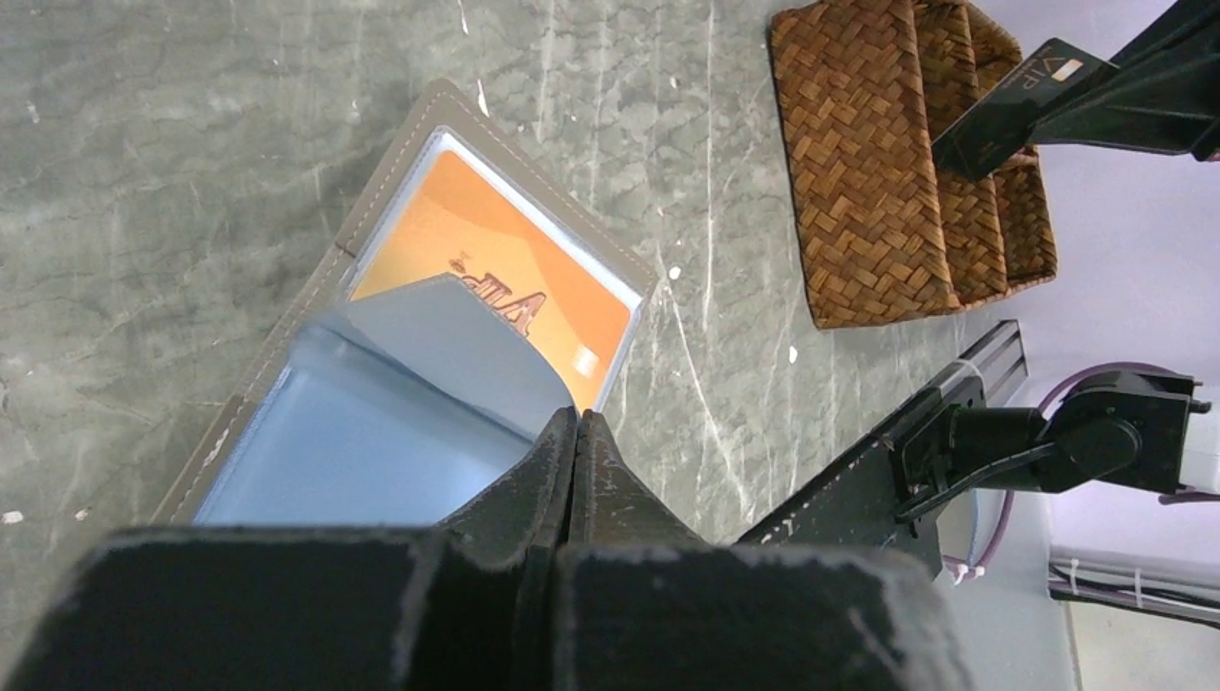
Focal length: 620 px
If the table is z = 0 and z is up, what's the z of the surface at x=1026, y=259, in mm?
61mm.
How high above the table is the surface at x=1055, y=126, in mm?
121mm.
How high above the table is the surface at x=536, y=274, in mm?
24mm.
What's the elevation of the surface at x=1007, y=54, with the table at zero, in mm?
70mm.
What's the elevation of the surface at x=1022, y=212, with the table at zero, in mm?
62mm.
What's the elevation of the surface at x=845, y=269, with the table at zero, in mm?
27mm.
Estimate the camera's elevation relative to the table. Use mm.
185mm.
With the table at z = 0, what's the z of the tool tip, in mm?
71mm.
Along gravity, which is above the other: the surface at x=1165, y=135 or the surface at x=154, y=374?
The surface at x=1165, y=135.
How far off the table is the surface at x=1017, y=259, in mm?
55mm.
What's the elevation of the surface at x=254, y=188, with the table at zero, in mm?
0mm.
